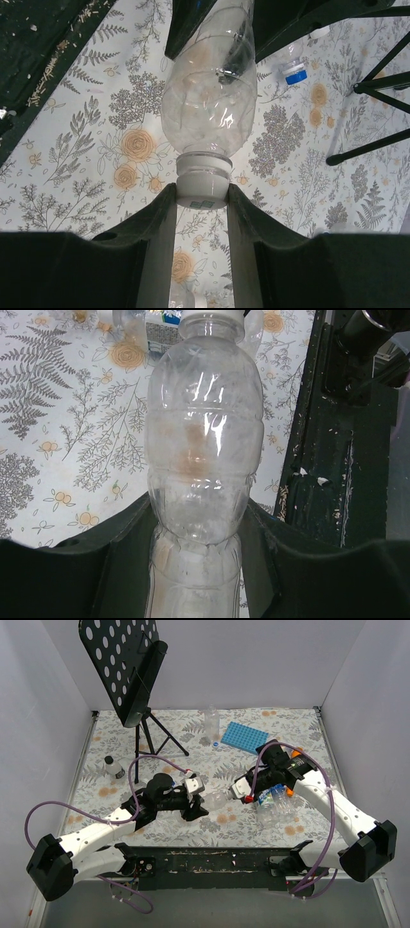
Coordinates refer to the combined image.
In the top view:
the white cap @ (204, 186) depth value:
12.8 cm
